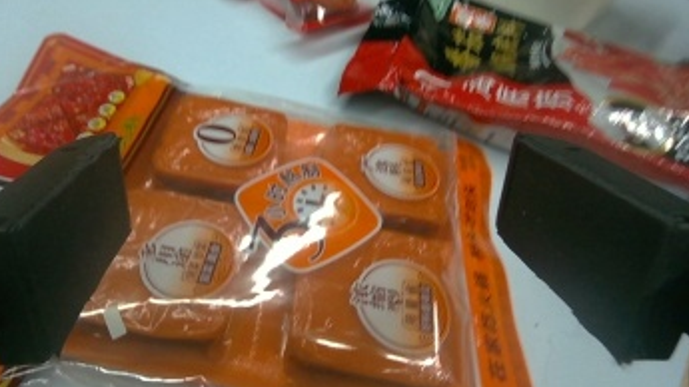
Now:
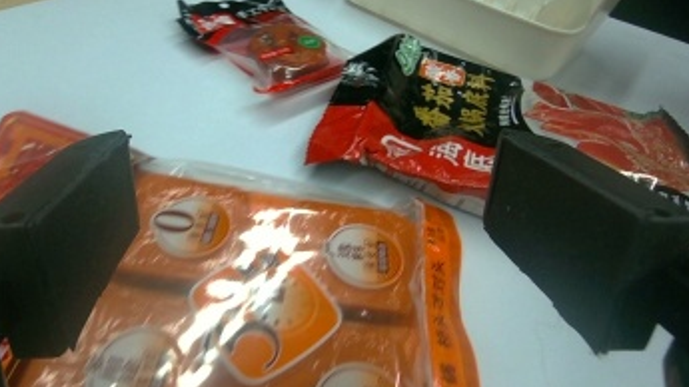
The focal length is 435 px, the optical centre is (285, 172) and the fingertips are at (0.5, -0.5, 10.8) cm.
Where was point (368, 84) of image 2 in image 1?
[400, 25]
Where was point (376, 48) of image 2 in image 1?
out of view
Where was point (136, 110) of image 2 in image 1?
[171, 42]
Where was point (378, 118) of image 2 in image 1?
[411, 53]
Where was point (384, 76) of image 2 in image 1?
[416, 19]
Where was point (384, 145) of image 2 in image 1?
[417, 79]
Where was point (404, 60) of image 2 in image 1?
[436, 3]
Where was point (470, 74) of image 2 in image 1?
[501, 19]
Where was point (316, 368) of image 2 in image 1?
[359, 262]
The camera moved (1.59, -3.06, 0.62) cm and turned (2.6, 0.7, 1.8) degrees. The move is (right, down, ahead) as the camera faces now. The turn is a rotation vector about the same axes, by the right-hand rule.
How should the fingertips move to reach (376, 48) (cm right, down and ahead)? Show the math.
Same point in image 1: out of view, so can't triangulate
Depth: about 32.1 cm
Right of the camera = (x - centre x) * depth / focal length = (376 - 285) * 32.1 / 435 = 6.7 cm
Down from the camera = (y - centre y) * depth / focal length = (48 - 172) * 32.1 / 435 = -9.2 cm
From the fingertips = (right, down, depth) - fingertips = (6.7, -9.2, 32.1) - (0.5, -0.5, 10.8) = (6.2, -8.7, 21.3) cm
Between the fingers? no
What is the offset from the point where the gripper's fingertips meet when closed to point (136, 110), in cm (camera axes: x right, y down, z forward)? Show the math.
Same point in image 1: (171, 42)
Lens distortion: small
Corrected for the turn = (171, 42) rotated by (-2.6, -0.7, -1.8) degrees = (163, 67)
Disparity in y = 67 - 110 = -43 px
Pixels from centre = 67 - 172 = -105 px
Depth = (focal length * move down - pixels from centre * move ahead) / disparity = (435 * (-3.06) - (-105) * 0.62) / (-43) = (-1331.1 - (-65.1)) / (-43) = -1266 / (-43) = 29.4 cm
Right of the camera = (x - centre x) * depth / focal length = (136 - 285) * 29.4 / 435 = -10.1 cm
Down from the camera = (y - centre y) * depth / focal length = (110 - 172) * 29.4 / 435 = -4.2 cm
From the fingertips = (right, down, depth) - fingertips = (-10.1, -4.2, 29.4) - (0.5, -0.5, 10.8) = (-10.6, -3.7, 18.6) cm
Between the fingers? no
